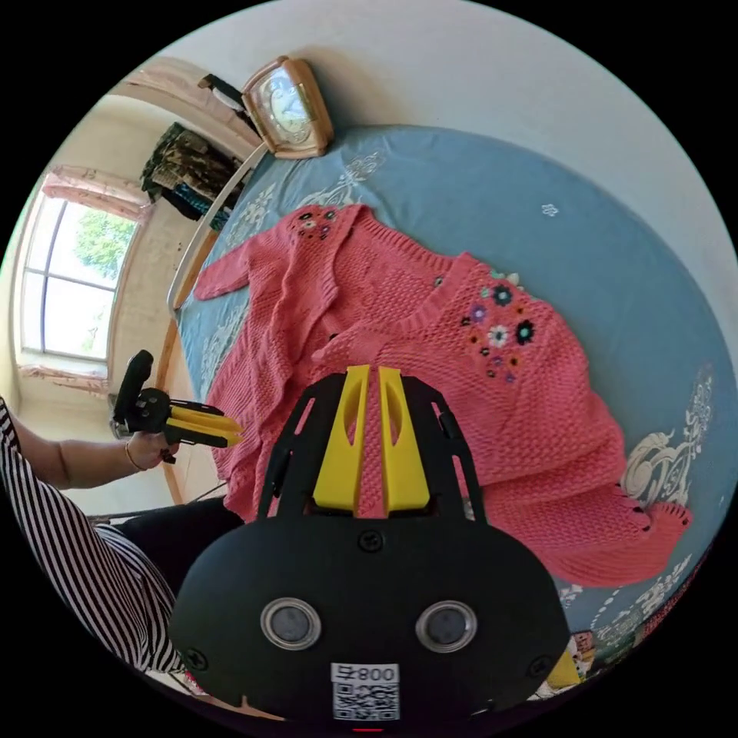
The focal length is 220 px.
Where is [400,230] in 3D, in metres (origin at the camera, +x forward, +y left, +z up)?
(0.291, -0.045, 0.227)

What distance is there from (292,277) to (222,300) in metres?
0.375

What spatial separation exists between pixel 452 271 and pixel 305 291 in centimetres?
24.5

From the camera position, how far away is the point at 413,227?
11.08 inches

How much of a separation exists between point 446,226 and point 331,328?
229 millimetres

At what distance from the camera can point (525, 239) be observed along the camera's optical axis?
0.206m

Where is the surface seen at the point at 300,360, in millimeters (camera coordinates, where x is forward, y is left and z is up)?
(330, 115, 23)

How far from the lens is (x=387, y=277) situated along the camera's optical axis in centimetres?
28.8

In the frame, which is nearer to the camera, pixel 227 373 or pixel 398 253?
pixel 398 253

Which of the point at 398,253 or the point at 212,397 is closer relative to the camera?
the point at 398,253

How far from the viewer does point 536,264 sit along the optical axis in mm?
201

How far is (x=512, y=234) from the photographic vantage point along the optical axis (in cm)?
21.5

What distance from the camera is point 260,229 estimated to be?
1.632 ft

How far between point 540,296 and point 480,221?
13.8 cm

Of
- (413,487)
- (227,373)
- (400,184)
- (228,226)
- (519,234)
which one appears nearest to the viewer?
(413,487)

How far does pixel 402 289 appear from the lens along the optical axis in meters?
0.275

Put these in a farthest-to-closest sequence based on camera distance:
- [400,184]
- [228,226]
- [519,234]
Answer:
1. [228,226]
2. [400,184]
3. [519,234]

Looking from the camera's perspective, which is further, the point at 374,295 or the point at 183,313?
the point at 183,313

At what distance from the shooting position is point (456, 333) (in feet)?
0.762

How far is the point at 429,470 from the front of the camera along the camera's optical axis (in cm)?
6.8

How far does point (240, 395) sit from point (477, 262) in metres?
0.504

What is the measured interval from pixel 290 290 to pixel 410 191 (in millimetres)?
276

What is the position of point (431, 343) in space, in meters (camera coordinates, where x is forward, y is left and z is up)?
(0.241, -0.068, 0.037)
